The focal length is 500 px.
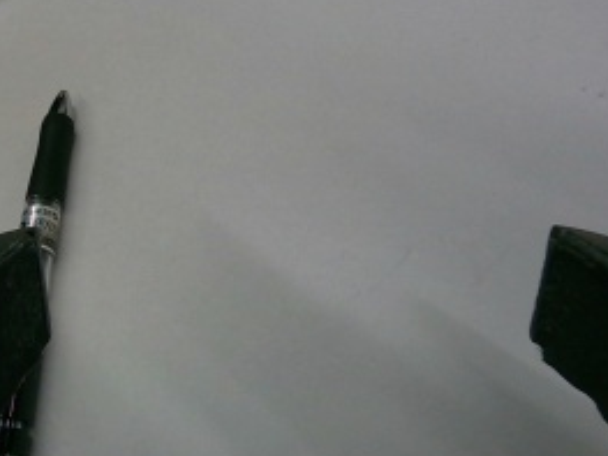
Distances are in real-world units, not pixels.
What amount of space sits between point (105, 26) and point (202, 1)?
4.5 cm

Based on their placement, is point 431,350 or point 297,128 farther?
point 297,128

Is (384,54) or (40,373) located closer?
(40,373)

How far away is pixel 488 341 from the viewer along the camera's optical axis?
0.412 ft

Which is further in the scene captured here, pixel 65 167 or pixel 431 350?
pixel 65 167

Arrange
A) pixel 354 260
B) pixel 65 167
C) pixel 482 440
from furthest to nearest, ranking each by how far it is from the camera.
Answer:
pixel 65 167, pixel 354 260, pixel 482 440

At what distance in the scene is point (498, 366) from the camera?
12.3 cm

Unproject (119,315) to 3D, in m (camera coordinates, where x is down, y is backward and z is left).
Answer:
(0.025, -0.138, 0.052)

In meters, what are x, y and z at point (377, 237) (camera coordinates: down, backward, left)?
(0.002, -0.143, -0.020)

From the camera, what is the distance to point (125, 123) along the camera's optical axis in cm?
17.8

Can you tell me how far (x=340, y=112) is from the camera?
169 millimetres

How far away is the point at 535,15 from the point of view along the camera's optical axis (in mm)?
183

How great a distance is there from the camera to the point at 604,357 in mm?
79

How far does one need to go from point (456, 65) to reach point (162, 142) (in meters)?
0.103

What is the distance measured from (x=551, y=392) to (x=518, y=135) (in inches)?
2.93

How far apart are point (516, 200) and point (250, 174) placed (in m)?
0.077

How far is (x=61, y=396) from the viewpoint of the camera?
127 mm

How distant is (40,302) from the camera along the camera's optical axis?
8.1 cm

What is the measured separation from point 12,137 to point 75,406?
4.39 inches

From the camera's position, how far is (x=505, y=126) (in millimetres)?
159

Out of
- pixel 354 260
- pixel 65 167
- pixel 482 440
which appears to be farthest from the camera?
pixel 65 167

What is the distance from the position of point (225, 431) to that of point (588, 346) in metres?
0.078

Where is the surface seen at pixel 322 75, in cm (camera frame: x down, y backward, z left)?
(-5.5, -17.9, -0.6)
